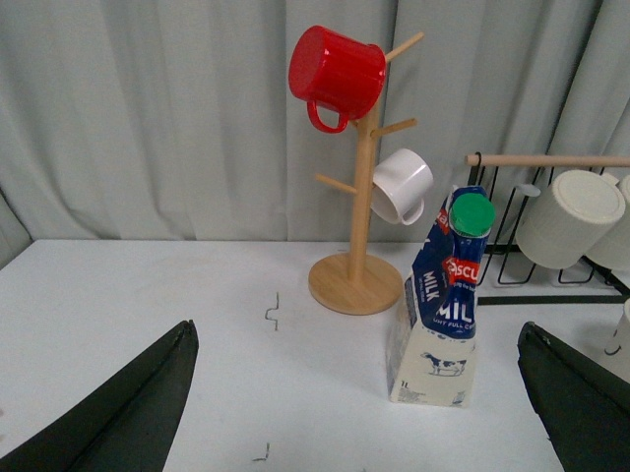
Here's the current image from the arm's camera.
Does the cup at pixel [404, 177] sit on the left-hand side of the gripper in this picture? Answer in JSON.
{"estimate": false}
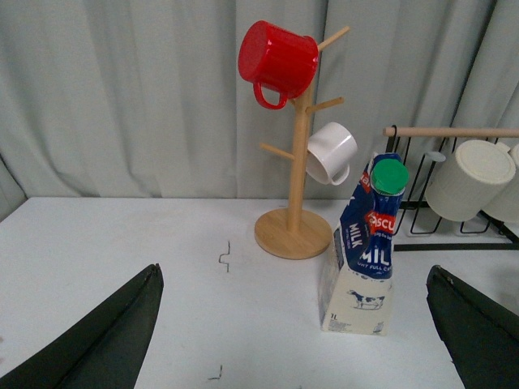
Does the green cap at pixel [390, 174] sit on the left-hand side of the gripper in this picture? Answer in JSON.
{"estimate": false}
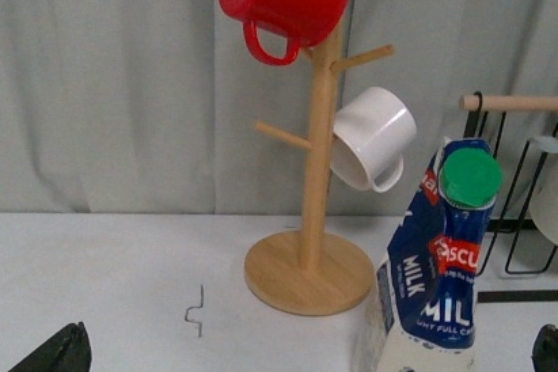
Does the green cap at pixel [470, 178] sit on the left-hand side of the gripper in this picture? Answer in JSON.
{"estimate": false}
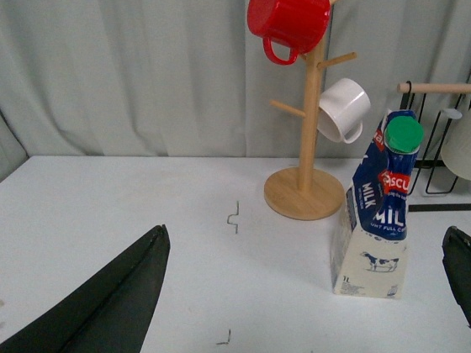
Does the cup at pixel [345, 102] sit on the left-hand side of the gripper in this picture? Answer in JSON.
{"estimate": false}
